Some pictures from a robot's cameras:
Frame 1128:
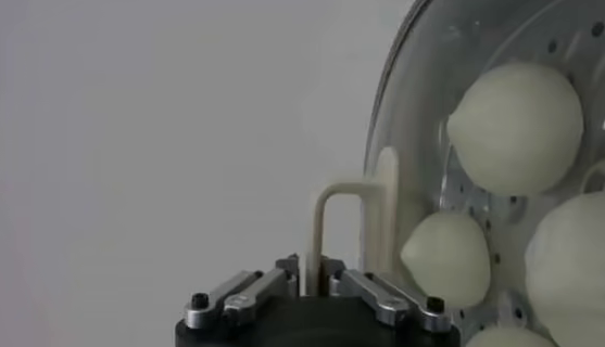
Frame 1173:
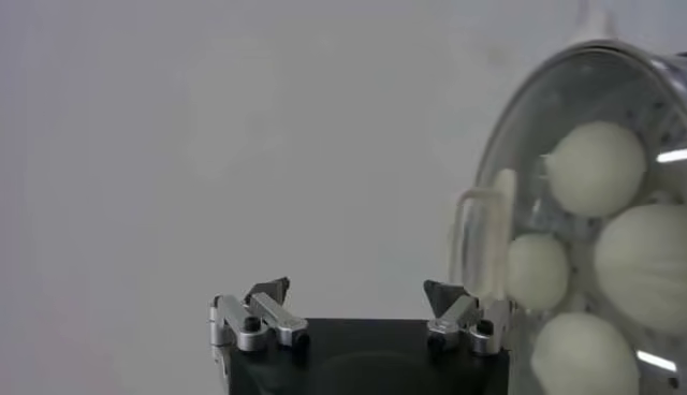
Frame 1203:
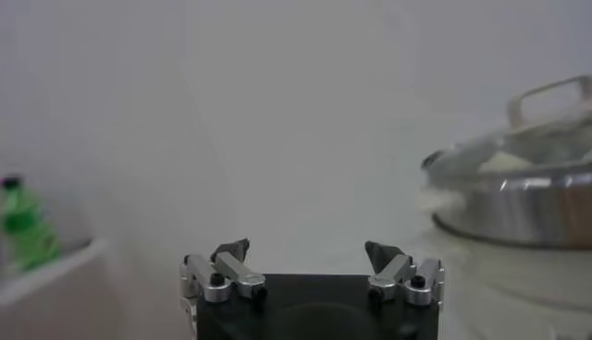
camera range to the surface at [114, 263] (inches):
22.0
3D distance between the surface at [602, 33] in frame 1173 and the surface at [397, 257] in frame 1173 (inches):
19.4
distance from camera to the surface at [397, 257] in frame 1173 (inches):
22.6
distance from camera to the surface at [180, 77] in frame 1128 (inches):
18.0
